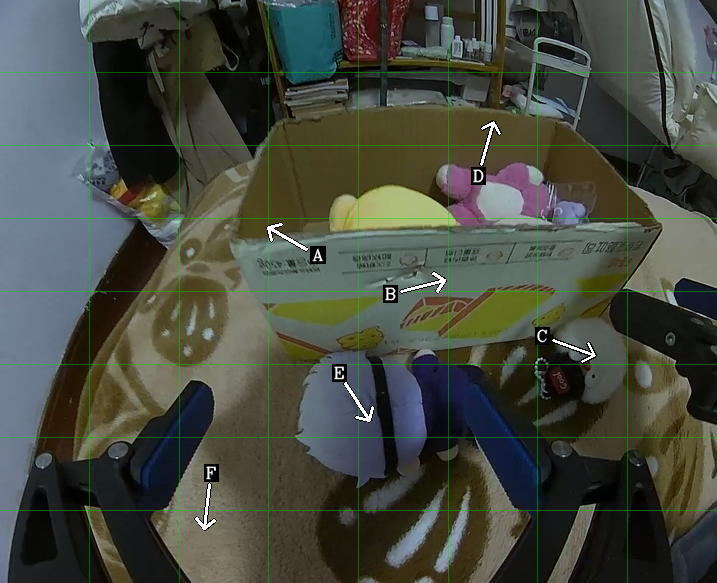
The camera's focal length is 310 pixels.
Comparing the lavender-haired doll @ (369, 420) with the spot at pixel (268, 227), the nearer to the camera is the lavender-haired doll @ (369, 420).
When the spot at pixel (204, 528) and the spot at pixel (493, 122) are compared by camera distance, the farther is the spot at pixel (493, 122).
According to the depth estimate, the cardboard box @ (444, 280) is 6 in from the camera.
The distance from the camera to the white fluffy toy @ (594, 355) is 6 in.
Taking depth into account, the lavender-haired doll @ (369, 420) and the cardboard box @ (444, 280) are 3 in apart.
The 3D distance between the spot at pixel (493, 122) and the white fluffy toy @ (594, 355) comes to 8 in.
